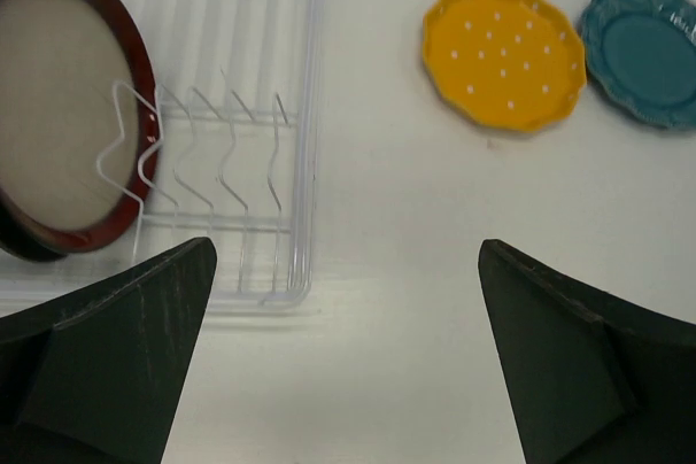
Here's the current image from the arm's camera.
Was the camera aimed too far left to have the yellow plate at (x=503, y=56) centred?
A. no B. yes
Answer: B.
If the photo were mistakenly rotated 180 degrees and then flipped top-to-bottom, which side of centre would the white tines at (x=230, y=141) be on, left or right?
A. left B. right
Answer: B.
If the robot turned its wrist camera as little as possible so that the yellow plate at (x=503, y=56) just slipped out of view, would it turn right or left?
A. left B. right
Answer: A.
